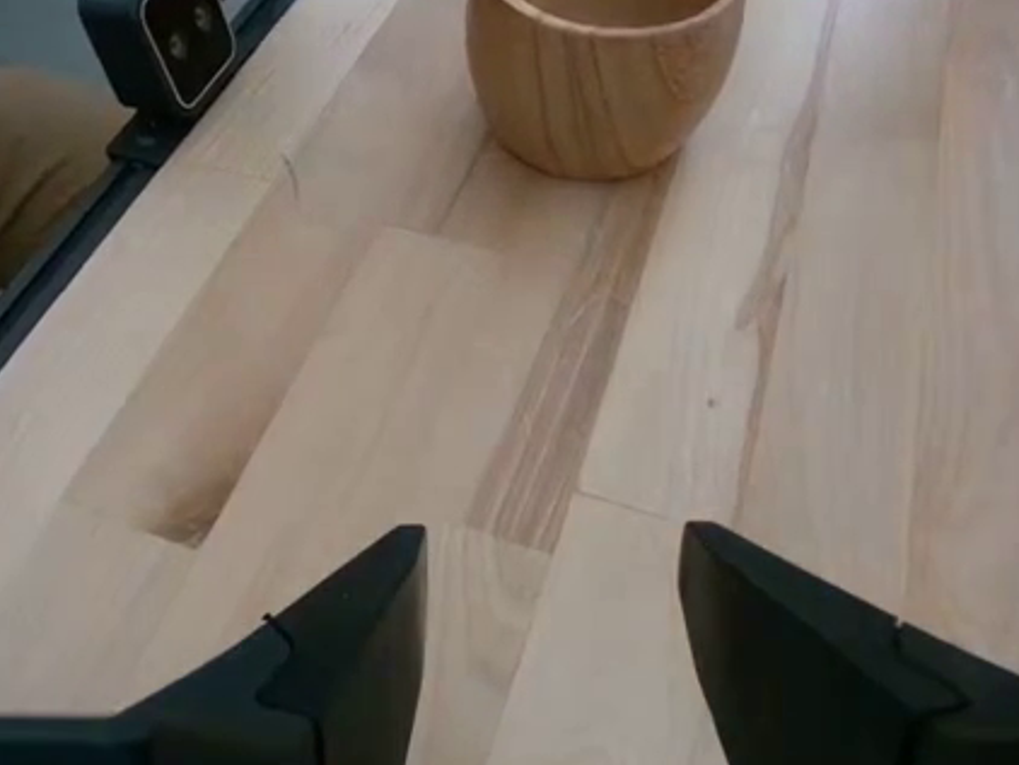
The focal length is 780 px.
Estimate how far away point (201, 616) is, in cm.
20.8
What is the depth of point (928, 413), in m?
0.24
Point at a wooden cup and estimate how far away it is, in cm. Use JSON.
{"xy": [600, 56], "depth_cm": 23.8}
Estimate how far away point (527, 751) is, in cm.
19.1
